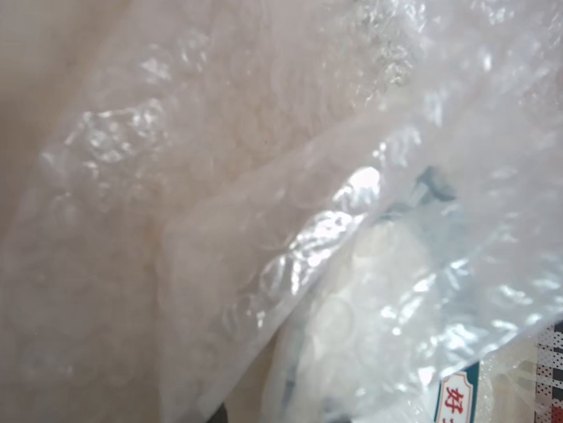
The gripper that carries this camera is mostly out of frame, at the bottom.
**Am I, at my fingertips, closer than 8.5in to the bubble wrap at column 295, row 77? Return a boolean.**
true

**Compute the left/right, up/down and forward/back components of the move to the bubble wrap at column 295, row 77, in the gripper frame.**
0.4in to the right, then 3.3in up, then 2.7in forward

